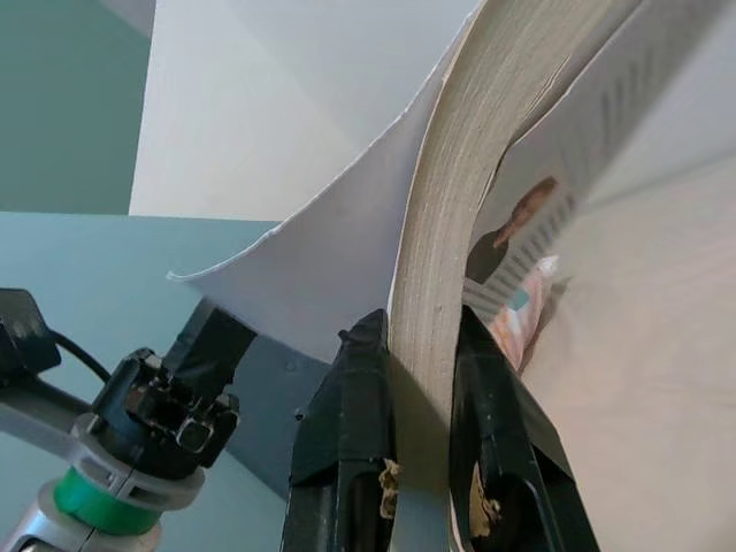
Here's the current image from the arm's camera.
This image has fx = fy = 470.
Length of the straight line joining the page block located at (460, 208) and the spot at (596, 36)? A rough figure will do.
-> 5 cm
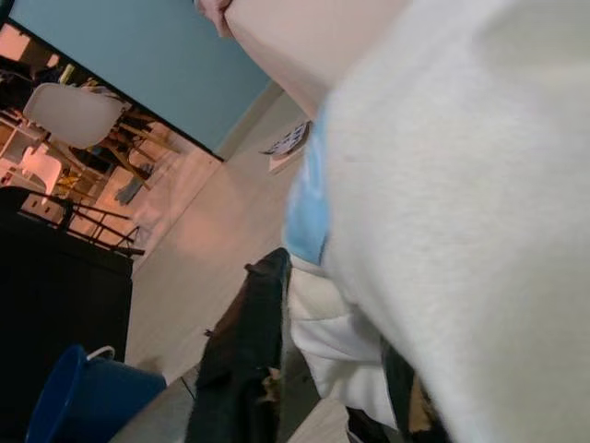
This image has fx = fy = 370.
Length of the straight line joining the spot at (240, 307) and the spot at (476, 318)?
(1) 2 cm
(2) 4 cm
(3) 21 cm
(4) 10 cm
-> 2
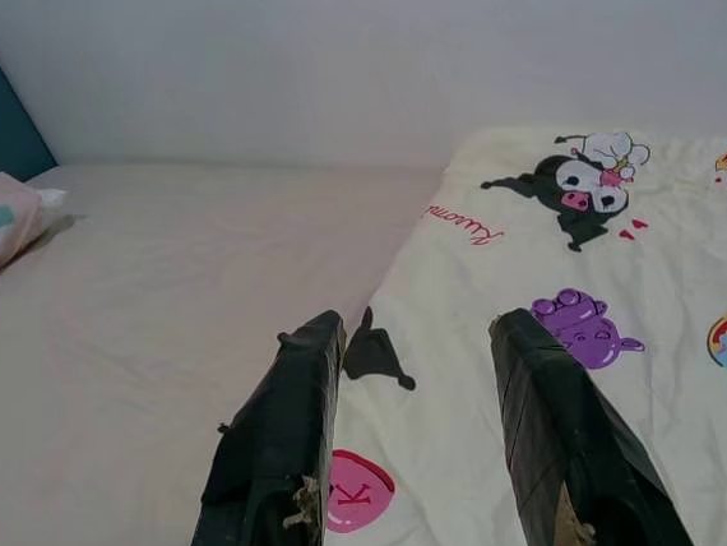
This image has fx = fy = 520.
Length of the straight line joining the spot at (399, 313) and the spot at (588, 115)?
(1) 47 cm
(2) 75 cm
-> 1
